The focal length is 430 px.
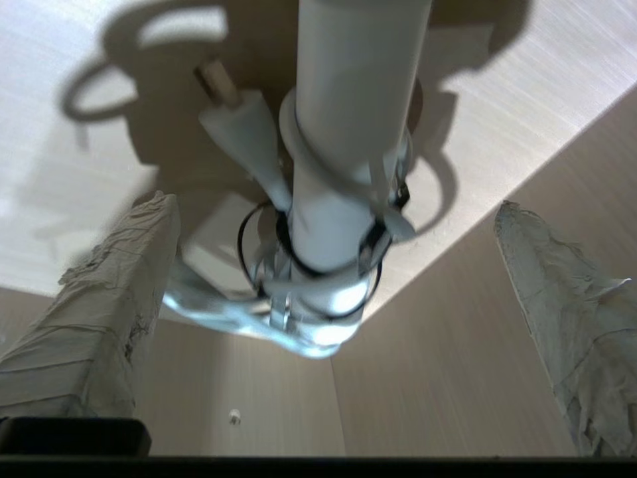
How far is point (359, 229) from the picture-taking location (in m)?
0.14

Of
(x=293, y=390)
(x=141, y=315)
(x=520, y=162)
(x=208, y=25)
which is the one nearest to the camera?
(x=141, y=315)

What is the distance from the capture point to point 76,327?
0.241ft

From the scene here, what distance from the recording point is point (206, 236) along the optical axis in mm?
213

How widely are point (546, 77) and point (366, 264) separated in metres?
0.11

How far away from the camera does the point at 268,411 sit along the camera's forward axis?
10.35 inches

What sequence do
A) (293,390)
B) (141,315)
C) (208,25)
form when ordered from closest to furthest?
(141,315), (208,25), (293,390)

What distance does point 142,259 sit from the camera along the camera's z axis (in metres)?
0.09

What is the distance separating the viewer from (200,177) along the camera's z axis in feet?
0.61

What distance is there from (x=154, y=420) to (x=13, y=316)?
0.09 meters

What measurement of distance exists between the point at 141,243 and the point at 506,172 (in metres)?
0.17

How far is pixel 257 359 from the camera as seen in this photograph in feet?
0.91

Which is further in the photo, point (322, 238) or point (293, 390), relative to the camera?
point (293, 390)

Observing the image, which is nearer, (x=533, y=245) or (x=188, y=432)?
(x=533, y=245)

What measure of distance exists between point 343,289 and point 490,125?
97mm

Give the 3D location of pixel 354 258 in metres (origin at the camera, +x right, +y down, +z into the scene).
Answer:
(0.013, 0.007, 0.151)

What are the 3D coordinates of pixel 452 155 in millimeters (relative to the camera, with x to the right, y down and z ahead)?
(60, -38, 194)

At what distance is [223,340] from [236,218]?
0.10m

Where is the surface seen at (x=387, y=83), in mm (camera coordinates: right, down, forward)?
(17, -39, 108)

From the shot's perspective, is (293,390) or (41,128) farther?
(293,390)

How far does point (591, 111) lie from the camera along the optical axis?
186 millimetres

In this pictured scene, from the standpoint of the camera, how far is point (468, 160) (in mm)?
197

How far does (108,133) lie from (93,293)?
107mm
